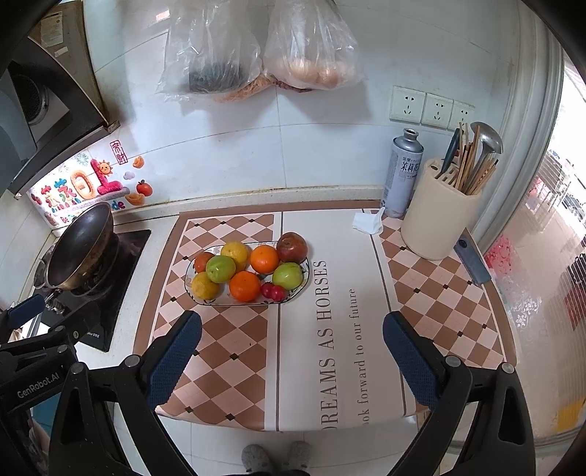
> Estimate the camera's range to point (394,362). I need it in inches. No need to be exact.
14
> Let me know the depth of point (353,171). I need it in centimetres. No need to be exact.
59
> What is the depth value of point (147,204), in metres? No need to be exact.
0.65
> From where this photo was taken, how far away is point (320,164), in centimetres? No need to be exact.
57
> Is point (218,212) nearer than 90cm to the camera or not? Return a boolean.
true
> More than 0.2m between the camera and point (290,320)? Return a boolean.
true
